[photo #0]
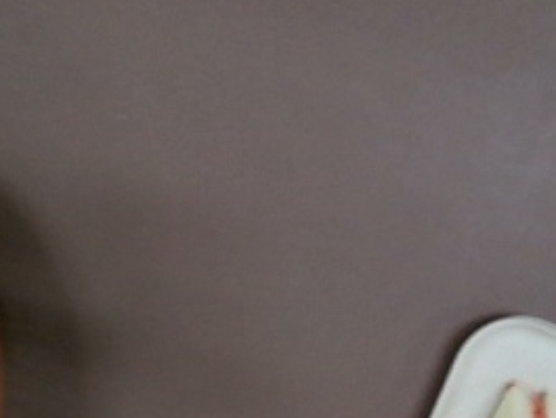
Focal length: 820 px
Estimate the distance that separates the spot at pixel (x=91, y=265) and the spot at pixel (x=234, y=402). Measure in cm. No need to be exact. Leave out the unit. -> 11
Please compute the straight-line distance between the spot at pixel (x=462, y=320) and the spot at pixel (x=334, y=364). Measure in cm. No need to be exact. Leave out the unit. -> 7
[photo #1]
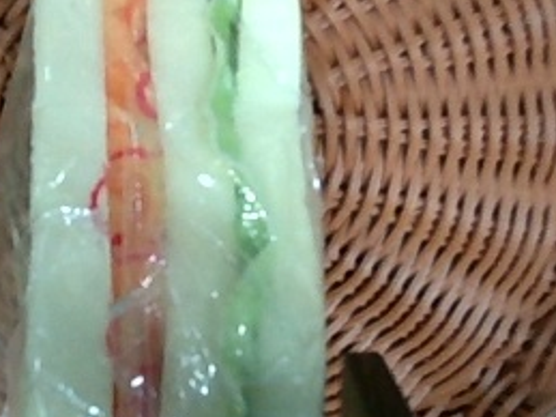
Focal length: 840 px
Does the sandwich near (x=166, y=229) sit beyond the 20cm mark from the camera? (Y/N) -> N.
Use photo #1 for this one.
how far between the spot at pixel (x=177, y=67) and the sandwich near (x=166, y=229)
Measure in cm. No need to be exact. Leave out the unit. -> 3
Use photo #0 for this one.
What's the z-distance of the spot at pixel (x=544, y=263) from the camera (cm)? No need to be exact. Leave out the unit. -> 43
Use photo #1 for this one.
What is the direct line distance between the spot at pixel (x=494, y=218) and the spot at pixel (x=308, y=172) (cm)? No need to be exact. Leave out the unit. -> 9
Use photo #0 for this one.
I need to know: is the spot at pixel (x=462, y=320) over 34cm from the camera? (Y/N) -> Y.
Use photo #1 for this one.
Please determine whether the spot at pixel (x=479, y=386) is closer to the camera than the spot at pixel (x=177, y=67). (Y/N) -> N.
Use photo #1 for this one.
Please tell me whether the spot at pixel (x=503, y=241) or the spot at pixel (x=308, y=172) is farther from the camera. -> spot at pixel (x=503, y=241)
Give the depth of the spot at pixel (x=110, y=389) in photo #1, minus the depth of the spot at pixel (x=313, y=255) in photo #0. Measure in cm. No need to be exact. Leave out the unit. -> -31
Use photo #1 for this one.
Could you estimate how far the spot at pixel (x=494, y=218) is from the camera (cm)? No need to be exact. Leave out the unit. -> 22
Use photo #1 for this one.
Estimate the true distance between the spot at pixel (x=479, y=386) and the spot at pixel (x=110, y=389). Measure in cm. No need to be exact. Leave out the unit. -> 14
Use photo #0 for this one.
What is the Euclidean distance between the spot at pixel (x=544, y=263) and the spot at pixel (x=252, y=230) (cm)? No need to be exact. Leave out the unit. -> 15
